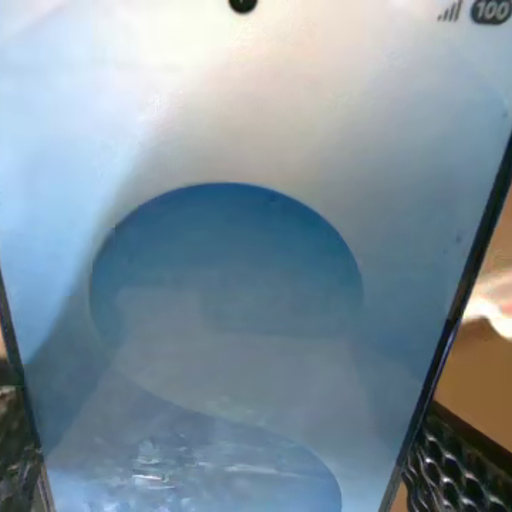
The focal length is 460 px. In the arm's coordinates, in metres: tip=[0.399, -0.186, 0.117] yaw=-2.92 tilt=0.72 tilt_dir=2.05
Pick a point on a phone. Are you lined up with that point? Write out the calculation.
Phone: pixel (243, 155)
Spot straight below the gripper: (224, 420)
Offset right in the image ≈ 0.009 m
Offset up in the image ≈ 0.048 m
Image right, in the arm's axes = (cos(yaw), sin(yaw)) = (cos(-2.92), sin(-2.92)) = (-0.976, -0.220)
Image up, in the arm's axes = (-sin(yaw), cos(yaw)) = (0.220, -0.976)
Move = offset right × image right + offset up × image up = 0.009 × (-0.976, -0.220) + 0.048 × (0.220, -0.976) = (0.002, -0.049) m
Target = tip + move = (0.399, -0.186) + (0.002, -0.049) = (0.401, -0.235) m
Length of the move = √(0.002² + (-0.049)²) = 0.049 m
Lined up (within 0.02 m)? 0.049 ≥ 0.02, so no
